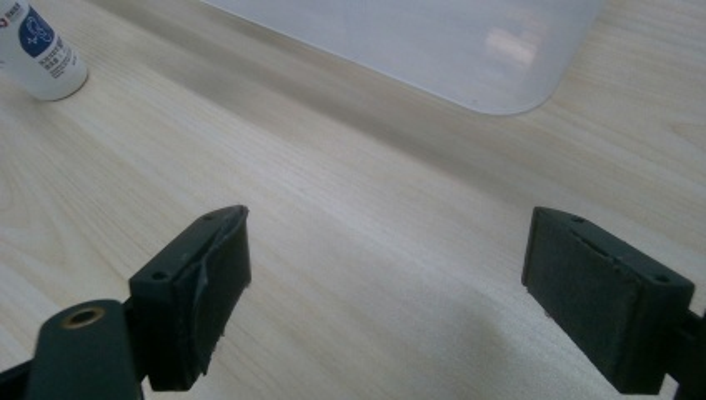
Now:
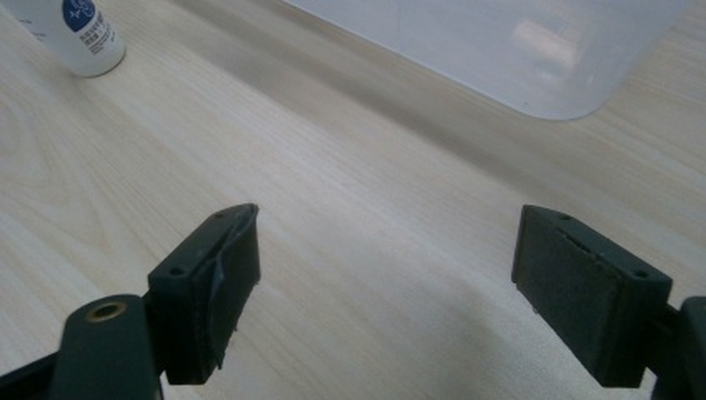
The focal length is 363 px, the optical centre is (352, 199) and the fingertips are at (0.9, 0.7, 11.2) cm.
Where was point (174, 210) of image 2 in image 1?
[134, 225]
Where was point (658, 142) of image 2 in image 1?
[601, 131]
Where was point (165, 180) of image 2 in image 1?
[126, 196]
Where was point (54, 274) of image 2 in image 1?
[12, 294]
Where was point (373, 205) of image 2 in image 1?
[329, 208]
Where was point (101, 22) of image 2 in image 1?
[61, 47]
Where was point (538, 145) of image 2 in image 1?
[489, 141]
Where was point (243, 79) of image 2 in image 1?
[204, 94]
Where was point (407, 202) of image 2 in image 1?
[361, 203]
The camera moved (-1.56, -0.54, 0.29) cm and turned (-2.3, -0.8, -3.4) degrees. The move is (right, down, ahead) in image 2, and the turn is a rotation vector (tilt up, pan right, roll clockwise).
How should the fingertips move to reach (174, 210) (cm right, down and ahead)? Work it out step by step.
Same point in image 1: (134, 225)
Lens distortion: small
Without the rotation = (134, 225) rotated by (2.3, 0.8, 3.4) degrees = (140, 198)
Disparity in x = 140 - 174 = -34 px
Pixels from centre = 140 - 352 = -212 px
Depth = (focal length * move right - pixels from centre * move ahead) / disparity = (363 * (-1.56) - (-212) * 0.29) / (-34) = (-566.28 - (-61.48)) / (-34) = -504.8 / (-34) = 14.8 cm
Right of the camera = (x - centre x) * depth / focal length = (174 - 352) * 14.8 / 363 = -7.3 cm
Down from the camera = (y - centre y) * depth / focal length = (210 - 199) * 14.8 / 363 = 0.4 cm
From the fingertips = (right, down, depth) - fingertips = (-7.3, 0.4, 14.8) - (0.9, 0.7, 11.2) = (-8.2, -0.3, 3.6) cm
Is that point where the fingertips would close? no
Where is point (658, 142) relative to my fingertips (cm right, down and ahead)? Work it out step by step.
Same point in image 1: (601, 131)
Lens distortion: small
Without the rotation = (601, 131) rotated by (2.3, 0.8, 3.4) degrees = (615, 130)
Disparity in x = 615 - 658 = -43 px
Pixels from centre = 615 - 352 = 263 px
Depth = (focal length * move right - pixels from centre * move ahead) / disparity = (363 * (-1.56) - 263 * 0.29) / (-43) = (-566.28 - 76.27) / (-43) = -642.55 / (-43) = 14.9 cm
Right of the camera ≈ 12.7 cm
Down from the camera ≈ -2.4 cm
From the fingertips = (right, down, depth) - fingertips = (12.7, -2.4, 14.9) - (0.9, 0.7, 11.2) = (11.8, -3.1, 3.7) cm
Is that point where the fingertips would close? no
